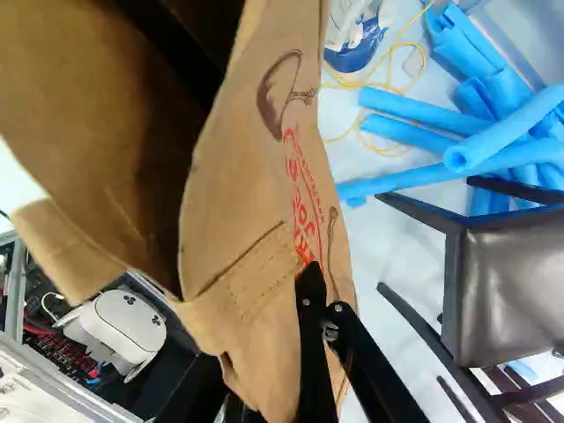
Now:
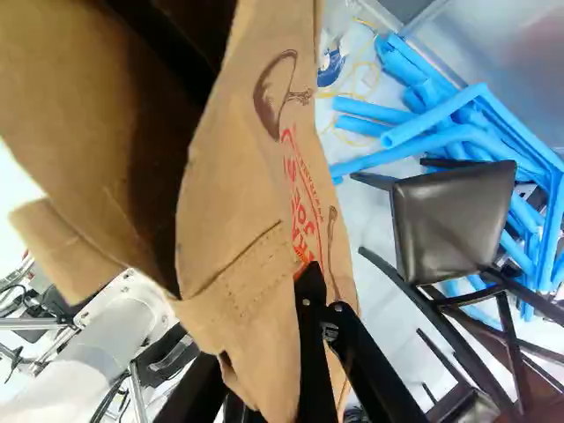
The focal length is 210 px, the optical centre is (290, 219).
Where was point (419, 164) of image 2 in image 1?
[466, 184]
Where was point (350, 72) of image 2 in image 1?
[385, 55]
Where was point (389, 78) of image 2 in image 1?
[439, 67]
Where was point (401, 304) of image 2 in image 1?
[422, 350]
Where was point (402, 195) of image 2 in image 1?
[474, 245]
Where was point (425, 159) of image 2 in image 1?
[473, 178]
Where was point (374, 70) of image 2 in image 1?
[420, 54]
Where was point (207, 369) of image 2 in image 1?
on the gripper
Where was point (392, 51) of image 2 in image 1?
[451, 28]
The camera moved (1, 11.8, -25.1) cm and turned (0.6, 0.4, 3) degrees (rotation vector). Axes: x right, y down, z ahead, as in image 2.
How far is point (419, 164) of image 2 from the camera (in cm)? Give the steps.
Same point in image 1: (466, 184)
Lens distortion: small
Without the rotation = (466, 184) rotated by (-0.6, -0.4, -3) degrees = (461, 177)
Disparity in x = 461 - 419 = 42 px
Pixels from centre = 461 - 290 = 171 px
Depth = (focal length * move right - pixels from centre * move ahead) / disparity = (210 * 1 - 171 * (-25.1)) / 42 = (210 - (-4292.1)) / 42 = 4502.1 / 42 = 107.2 cm
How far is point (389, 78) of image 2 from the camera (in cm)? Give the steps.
Same point in image 1: (439, 67)
Lens distortion: small
Without the rotation = (439, 67) rotated by (-0.6, -0.4, -3) degrees = (428, 64)
Disparity in x = 428 - 389 = 39 px
Pixels from centre = 428 - 290 = 138 px
Depth = (focal length * move right - pixels from centre * move ahead) / disparity = (210 * 1 - 138 * (-25.1)) / 39 = (210 - (-3463.8)) / 39 = 3673.8 / 39 = 94.2 cm
